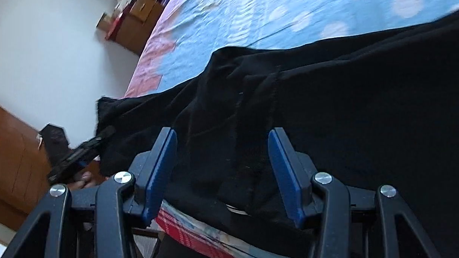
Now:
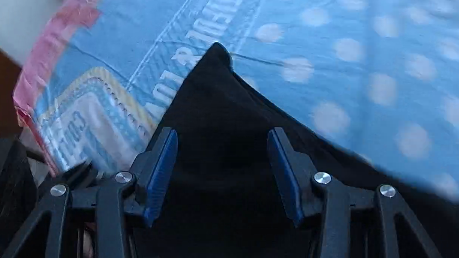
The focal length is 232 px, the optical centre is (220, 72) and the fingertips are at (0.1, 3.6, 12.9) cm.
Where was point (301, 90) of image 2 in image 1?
[308, 30]
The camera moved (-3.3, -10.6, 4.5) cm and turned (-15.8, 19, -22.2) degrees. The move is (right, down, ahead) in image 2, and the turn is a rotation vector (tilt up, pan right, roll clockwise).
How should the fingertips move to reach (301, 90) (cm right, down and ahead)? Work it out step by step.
Same point in image 1: (308, 30)
Lens distortion: small
Corrected for the turn = (308, 30) rotated by (15.8, -19, 22.2) degrees = (253, -11)
Shift in y = -11 - 90 = -101 px
Pixels from centre = -11 - 72 = -83 px
Depth = (focal length * move down - pixels from centre * move ahead) / shift = (232 * (-10.6) - (-83) * 4.5) / (-101) = (-2459.2 - (-373.5)) / (-101) = -2085.7 / (-101) = 20.7 cm
Right of the camera ≈ 7.6 cm
Down from the camera ≈ 1.6 cm
From the fingertips = (right, down, depth) - fingertips = (7.6, 1.6, 20.7) - (0.1, 3.6, 12.9) = (7.5, -2.0, 7.8) cm
If I closed now, would that point be between the fingertips? no
